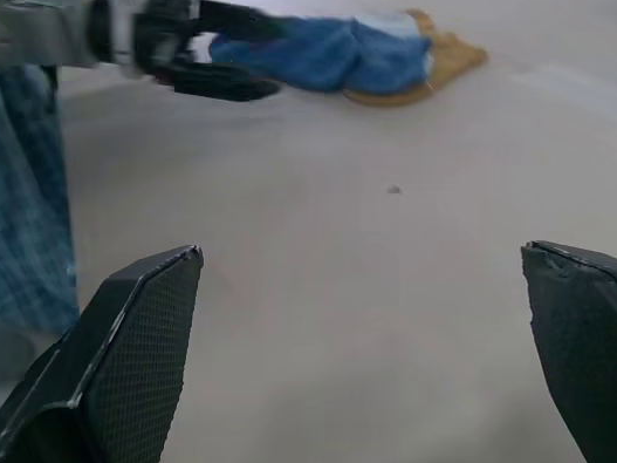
1. How far is pixel (x=592, y=326) from where the picture was taken?
0.072 meters
2. How far away from the viewer does pixel (x=466, y=56) sit?
0.407 meters
3. Please tell me the depth of pixel (x=585, y=300) as seen from the camera.
0.074 meters
4. Which is the far one, pixel (x=57, y=58) or pixel (x=95, y=407)?
Pixel (x=57, y=58)
5. Quick sanity check: pixel (x=403, y=56) more than 0.2 meters out from the camera? Yes or no?
Yes
6. what depth is pixel (x=327, y=47) at
0.400 meters
7. Distance between pixel (x=585, y=300) and pixel (x=466, y=56) please
0.386 meters
